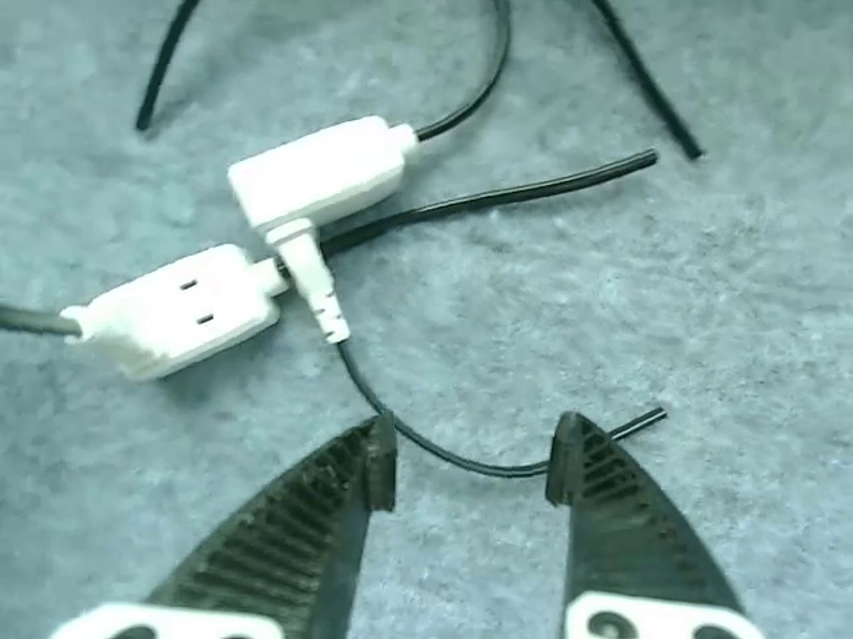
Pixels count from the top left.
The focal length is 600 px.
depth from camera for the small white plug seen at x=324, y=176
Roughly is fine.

Somewhere near 17cm.

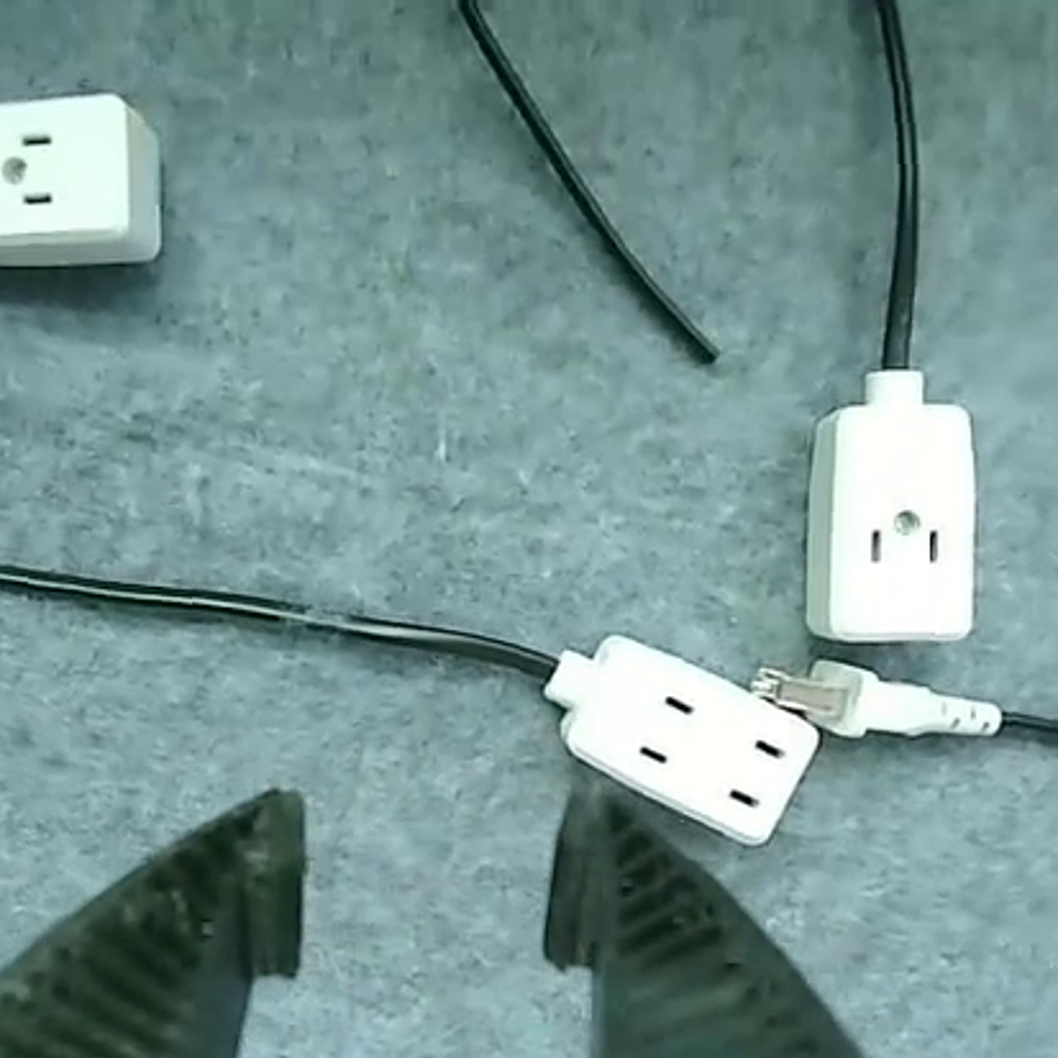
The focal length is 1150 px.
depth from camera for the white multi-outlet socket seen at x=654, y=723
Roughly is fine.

Somewhere near 25cm.

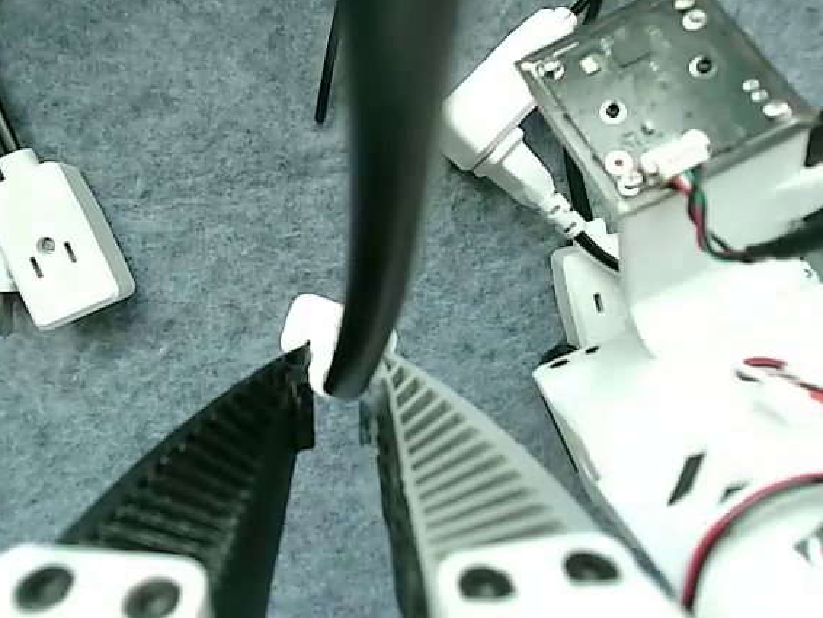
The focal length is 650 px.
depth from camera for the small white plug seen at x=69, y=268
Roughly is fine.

Somewhere near 21cm.

